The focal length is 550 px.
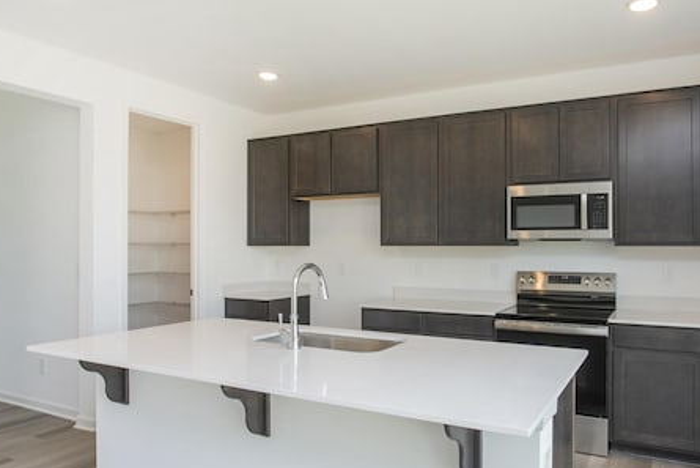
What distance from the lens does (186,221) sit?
5779 mm

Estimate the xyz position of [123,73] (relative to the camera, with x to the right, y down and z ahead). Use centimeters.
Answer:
(-162, -116, 418)

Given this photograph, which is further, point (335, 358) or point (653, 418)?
point (653, 418)

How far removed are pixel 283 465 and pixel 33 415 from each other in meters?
3.22

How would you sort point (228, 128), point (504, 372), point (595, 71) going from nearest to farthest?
point (504, 372) → point (595, 71) → point (228, 128)

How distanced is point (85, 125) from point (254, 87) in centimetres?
125

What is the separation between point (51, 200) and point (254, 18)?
95.9 inches

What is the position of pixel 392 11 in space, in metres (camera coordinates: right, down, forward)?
(0.24, -1.20, 2.99)

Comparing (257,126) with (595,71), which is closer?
(595,71)

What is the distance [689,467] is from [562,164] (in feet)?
6.58

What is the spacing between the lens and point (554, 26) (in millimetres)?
3088

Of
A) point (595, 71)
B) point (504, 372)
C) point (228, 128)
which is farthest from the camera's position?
point (228, 128)

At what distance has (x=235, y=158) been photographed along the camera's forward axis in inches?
203

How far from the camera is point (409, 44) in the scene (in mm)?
3479

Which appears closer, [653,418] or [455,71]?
[653,418]

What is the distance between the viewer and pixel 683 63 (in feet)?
11.6

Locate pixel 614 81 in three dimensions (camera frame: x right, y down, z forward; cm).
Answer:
(189, -109, 378)

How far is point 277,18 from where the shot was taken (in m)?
3.13

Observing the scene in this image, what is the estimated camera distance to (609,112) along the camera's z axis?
3.47 m

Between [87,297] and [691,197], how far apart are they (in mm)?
4015

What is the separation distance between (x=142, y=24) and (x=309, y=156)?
72.9 inches

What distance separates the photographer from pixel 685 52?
3.45 metres

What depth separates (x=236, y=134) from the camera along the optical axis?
519cm
